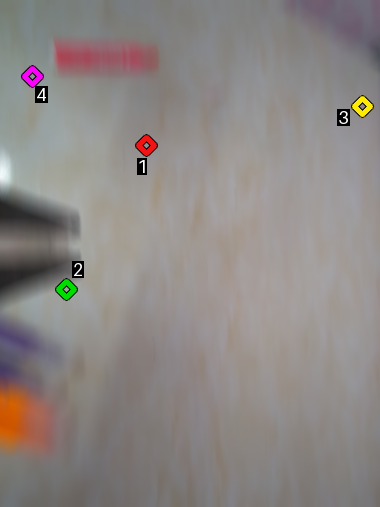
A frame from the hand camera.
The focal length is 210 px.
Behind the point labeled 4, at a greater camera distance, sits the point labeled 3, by 17.0 cm.
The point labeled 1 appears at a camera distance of 25.5 cm.
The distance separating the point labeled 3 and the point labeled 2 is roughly 56.5 cm.
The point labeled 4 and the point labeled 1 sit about 13.6 cm from each other.
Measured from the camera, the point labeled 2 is 21.0 cm away.
